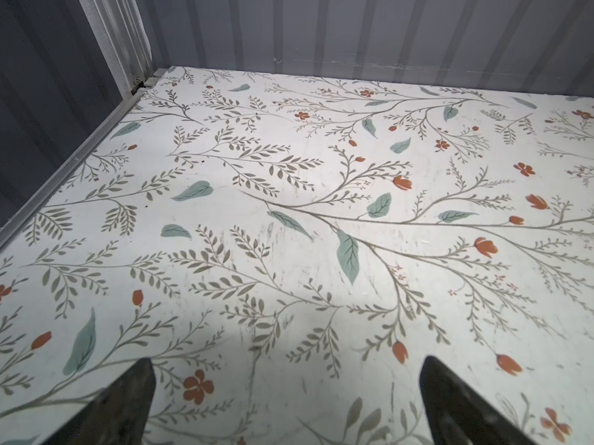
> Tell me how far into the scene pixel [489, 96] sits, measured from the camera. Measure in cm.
Somewhere near 32.7 centimetres.
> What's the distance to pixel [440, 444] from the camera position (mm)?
Depth: 85 millimetres.
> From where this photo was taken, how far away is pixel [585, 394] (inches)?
5.6 inches, roughly.
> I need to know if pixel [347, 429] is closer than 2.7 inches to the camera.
no
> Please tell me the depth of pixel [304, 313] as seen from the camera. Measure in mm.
Pixel [304, 313] sits about 159 millimetres away.
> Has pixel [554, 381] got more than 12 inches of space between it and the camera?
no
